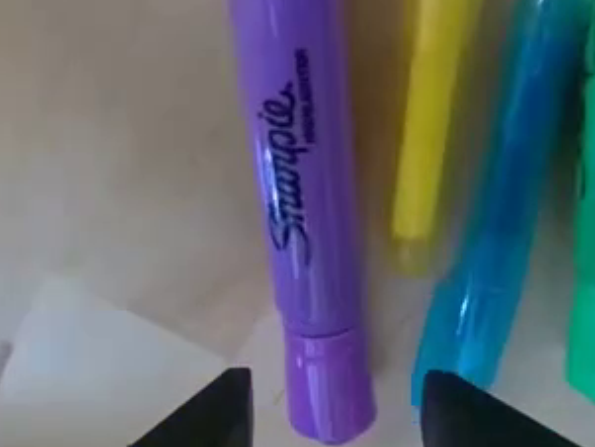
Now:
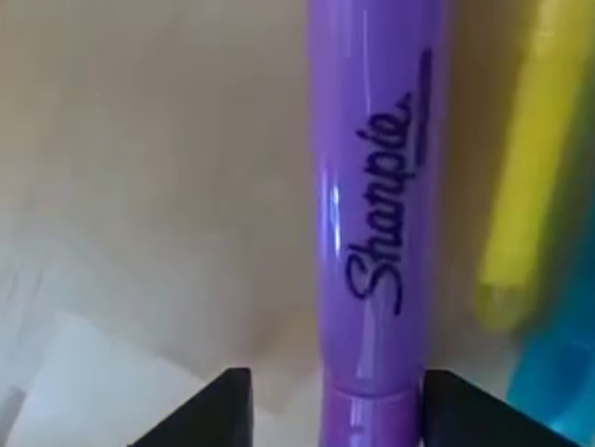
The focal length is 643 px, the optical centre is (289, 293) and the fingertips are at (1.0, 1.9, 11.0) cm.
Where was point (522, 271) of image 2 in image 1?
[425, 226]
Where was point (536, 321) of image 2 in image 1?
[437, 266]
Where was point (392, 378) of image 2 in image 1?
[336, 321]
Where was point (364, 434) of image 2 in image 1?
[318, 368]
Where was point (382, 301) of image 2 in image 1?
[295, 254]
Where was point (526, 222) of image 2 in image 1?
[425, 184]
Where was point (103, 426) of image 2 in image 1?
[82, 374]
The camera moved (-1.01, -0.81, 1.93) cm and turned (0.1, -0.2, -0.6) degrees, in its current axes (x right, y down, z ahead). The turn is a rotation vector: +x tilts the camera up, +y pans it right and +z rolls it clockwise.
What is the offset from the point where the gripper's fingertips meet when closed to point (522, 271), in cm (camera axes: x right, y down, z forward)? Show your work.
Same point in image 1: (425, 226)
Lens distortion: small
With the camera's turn undone = (425, 226) rotated by (-0.1, 0.2, 0.6) degrees = (428, 229)
Shift in x = 428 - 522 = -94 px
Pixels from centre = 428 - 289 = 139 px
Depth = (focal length * move right - pixels from centre * move ahead) / shift = (643 * (-1.01) - 139 * 1.93) / (-94) = (-649.43 - 268.27) / (-94) = -917.7 / (-94) = 9.8 cm
Right of the camera = (x - centre x) * depth / focal length = (522 - 289) * 9.8 / 643 = 3.6 cm
Down from the camera = (y - centre y) * depth / focal length = (271 - 293) * 9.8 / 643 = -0.3 cm
Offset = (right, down, depth) - fingertips = (3.6, -0.3, 9.8) - (1.0, 1.9, 11.0) = (2.6, -2.2, -1.2) cm
Between the fingers? no
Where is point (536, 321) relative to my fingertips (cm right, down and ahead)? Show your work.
Same point in image 1: (437, 266)
Lens distortion: small
With the camera's turn undone = (437, 266) rotated by (-0.1, 0.2, 0.6) degrees = (440, 269)
Shift in x = 440 - 536 = -96 px
Pixels from centre = 440 - 289 = 151 px
Depth = (focal length * move right - pixels from centre * move ahead) / shift = (643 * (-1.01) - 151 * 1.93) / (-96) = (-649.43 - 291.43) / (-96) = -940.86 / (-96) = 9.8 cm
Right of the camera = (x - centre x) * depth / focal length = (536 - 289) * 9.8 / 643 = 3.8 cm
Down from the camera = (y - centre y) * depth / focal length = (321 - 293) * 9.8 / 643 = 0.4 cm
Offset = (right, down, depth) - fingertips = (3.8, 0.4, 9.8) - (1.0, 1.9, 11.0) = (2.8, -1.5, -1.2) cm
Between the fingers? maybe
